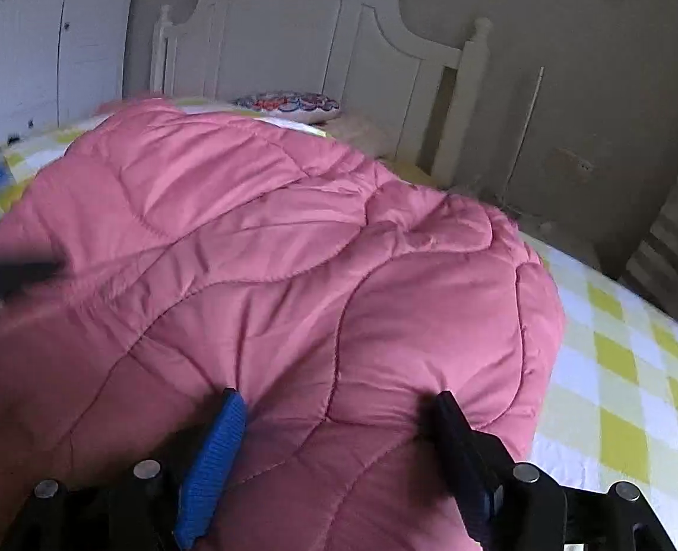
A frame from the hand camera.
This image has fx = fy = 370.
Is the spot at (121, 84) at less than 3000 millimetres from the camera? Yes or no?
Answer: Yes.
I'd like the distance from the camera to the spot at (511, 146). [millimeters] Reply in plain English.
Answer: Its depth is about 1010 millimetres.
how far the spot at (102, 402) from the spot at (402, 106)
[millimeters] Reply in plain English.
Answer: Somewhere around 1202 millimetres.
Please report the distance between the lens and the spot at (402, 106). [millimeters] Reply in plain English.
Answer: Close to 1098 millimetres.
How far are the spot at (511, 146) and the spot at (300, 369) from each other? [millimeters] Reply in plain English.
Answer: Just about 1140 millimetres.
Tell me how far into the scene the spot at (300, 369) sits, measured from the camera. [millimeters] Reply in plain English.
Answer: About 115 millimetres from the camera.
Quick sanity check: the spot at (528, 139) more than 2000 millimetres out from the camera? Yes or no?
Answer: No.
